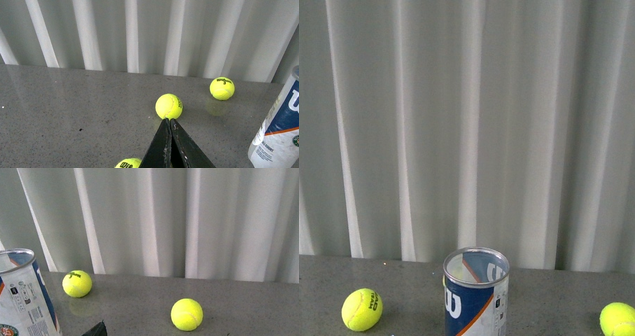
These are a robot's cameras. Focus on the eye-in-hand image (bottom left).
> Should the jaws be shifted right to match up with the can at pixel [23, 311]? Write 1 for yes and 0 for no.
0
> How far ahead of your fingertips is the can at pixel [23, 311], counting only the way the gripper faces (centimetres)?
17.5 centimetres
